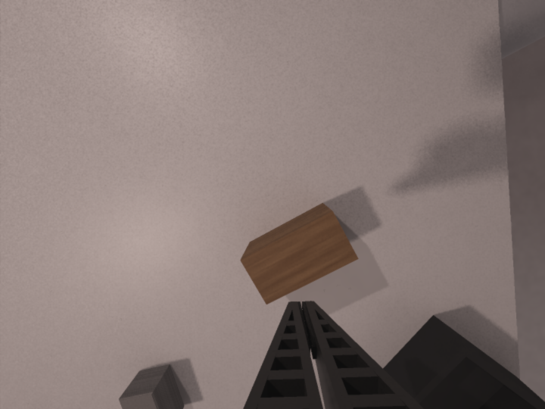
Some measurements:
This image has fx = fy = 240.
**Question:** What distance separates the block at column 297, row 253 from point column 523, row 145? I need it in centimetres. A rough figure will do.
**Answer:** 137 cm.

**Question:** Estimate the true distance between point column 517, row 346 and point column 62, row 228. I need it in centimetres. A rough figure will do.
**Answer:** 45 cm.

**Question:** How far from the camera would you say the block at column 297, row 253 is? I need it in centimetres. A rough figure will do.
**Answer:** 18 cm.

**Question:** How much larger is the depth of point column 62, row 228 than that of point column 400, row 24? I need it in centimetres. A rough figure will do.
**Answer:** 4 cm.

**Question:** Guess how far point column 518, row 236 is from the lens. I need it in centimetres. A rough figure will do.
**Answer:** 107 cm.

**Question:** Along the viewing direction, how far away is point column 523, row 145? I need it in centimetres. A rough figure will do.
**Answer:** 102 cm.

